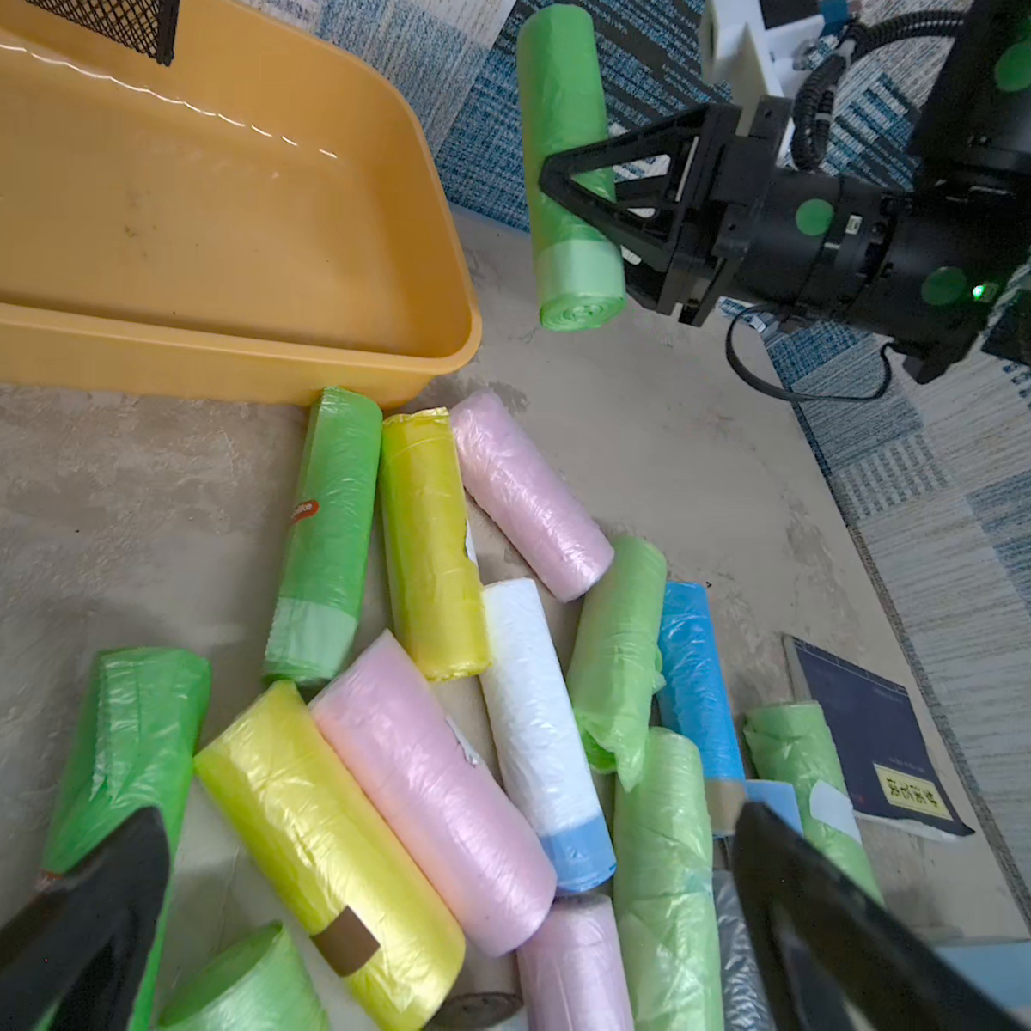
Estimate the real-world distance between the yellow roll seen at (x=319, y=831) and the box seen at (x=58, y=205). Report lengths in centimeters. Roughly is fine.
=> 32
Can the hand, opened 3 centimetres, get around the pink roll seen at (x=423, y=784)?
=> No.
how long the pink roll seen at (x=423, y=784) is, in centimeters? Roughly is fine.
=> 13
